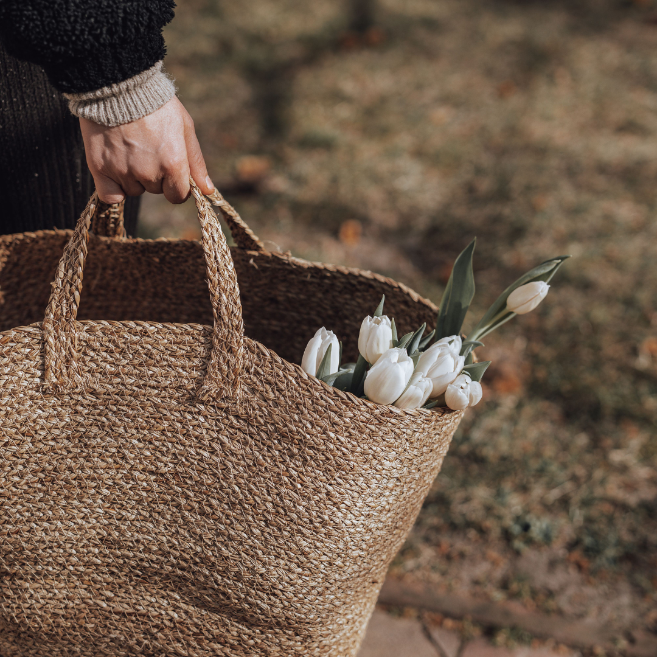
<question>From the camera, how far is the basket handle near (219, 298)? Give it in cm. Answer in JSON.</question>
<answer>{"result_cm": 66.6}</answer>
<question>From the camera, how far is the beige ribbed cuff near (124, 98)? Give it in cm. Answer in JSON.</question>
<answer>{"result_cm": 64.2}</answer>
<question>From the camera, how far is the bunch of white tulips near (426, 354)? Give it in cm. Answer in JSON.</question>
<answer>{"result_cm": 69.2}</answer>
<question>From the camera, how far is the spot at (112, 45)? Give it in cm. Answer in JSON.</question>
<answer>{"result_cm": 62.2}</answer>
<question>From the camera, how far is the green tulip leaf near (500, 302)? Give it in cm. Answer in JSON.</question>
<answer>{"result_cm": 76.3}</answer>
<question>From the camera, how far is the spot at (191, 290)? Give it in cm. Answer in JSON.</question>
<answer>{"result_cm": 89.4}</answer>
